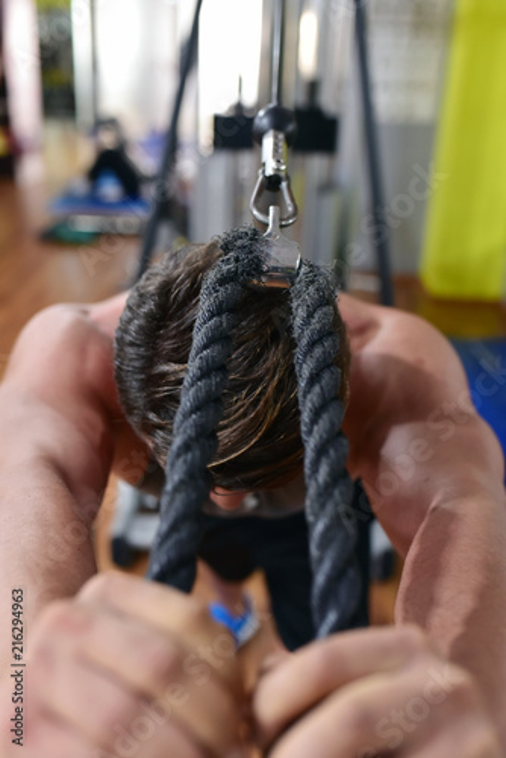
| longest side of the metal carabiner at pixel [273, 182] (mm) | 87 |
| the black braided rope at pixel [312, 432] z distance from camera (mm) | 693 |
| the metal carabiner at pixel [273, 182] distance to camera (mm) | 936 |
